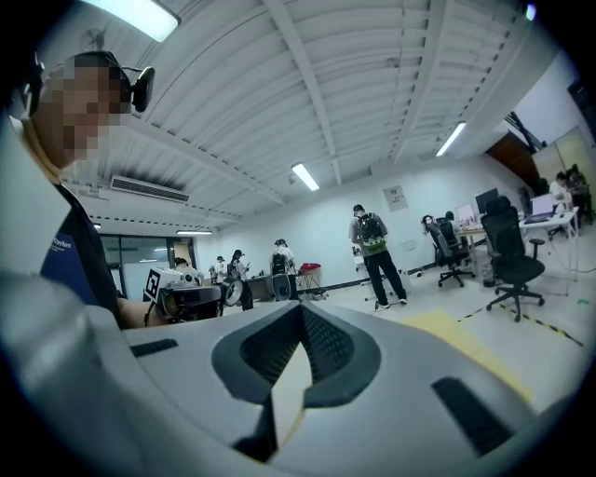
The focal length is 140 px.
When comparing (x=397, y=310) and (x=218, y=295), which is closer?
(x=218, y=295)

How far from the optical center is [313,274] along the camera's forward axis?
13.109ft

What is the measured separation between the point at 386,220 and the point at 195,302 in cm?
389.9

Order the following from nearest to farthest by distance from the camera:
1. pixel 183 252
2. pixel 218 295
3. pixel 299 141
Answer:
pixel 218 295 → pixel 299 141 → pixel 183 252

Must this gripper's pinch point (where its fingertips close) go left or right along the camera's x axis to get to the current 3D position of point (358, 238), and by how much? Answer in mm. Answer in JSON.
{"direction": "right", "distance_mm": 960}

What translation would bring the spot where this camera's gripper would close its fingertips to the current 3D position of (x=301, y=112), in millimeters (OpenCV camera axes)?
(40, -1750, 1477)

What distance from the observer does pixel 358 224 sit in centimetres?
205.2

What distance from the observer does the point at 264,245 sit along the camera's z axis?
4.575 m

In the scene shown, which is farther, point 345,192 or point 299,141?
point 345,192

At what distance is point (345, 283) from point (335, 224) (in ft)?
5.416

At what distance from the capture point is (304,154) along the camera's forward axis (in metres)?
2.558

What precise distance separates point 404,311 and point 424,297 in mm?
509

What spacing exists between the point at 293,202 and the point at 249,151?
238.1 centimetres

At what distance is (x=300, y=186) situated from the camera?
3.948m

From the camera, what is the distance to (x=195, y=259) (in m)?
4.969

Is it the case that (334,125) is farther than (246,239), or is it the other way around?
(246,239)

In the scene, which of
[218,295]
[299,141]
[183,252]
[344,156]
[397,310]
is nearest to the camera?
[218,295]

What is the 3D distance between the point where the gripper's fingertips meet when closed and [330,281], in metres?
4.028

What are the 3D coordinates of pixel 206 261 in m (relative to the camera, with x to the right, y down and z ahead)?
(-3.752, 1.068, 5.069)

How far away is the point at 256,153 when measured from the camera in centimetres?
221.7

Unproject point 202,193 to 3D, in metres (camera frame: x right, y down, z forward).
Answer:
(-2.314, -1.004, 2.933)

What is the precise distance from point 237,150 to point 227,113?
2.409ft

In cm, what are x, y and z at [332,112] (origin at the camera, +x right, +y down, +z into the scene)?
(49.8, -179.7, 164.6)

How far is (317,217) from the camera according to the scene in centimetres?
405.9

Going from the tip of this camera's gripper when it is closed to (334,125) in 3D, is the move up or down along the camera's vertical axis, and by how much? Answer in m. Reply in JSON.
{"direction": "up", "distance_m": 1.839}

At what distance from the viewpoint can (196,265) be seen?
4.953 meters

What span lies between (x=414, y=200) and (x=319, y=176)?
2.588 meters
